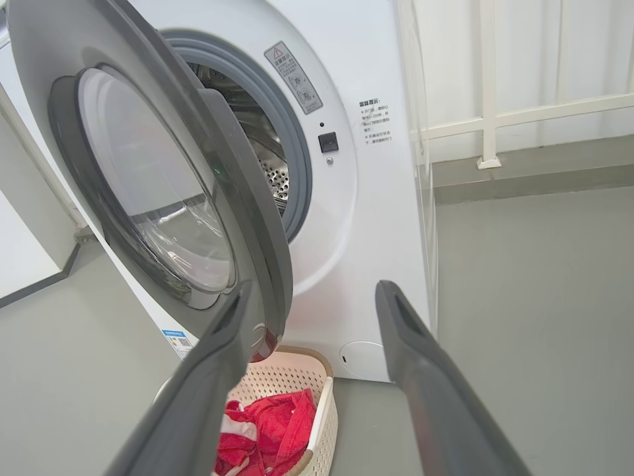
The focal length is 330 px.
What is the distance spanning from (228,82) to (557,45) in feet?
3.086

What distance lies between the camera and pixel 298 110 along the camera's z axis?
1.191ft

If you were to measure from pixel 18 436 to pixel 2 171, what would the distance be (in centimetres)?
109.7

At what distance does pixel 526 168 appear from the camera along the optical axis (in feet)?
3.101

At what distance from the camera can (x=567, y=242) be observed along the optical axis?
29.18 inches

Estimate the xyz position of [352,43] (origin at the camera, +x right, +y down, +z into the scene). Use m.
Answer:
(0.034, -0.181, 0.299)

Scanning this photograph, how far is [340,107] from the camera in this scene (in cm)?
34.2

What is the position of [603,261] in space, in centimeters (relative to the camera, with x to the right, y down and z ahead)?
(58.8, 4.8, 66.1)

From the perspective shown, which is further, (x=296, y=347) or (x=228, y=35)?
(x=296, y=347)

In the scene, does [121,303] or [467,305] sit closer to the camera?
[467,305]

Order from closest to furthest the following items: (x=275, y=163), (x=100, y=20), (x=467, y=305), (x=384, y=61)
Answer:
(x=100, y=20) < (x=384, y=61) < (x=275, y=163) < (x=467, y=305)

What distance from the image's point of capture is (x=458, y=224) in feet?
3.023

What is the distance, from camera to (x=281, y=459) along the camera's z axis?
0.406 meters

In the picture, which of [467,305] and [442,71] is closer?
[467,305]

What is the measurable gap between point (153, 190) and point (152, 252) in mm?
104

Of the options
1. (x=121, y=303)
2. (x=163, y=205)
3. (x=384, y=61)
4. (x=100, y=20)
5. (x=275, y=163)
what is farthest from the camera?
(x=121, y=303)

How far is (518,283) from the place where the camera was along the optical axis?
26.65 inches

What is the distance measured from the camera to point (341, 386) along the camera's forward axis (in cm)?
56.9

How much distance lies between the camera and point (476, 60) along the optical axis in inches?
35.04

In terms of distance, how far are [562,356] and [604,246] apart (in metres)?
0.341

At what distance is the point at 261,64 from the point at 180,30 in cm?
9.6

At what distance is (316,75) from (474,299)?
546 mm

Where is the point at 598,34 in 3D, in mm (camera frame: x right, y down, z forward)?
(725, -523, 806)
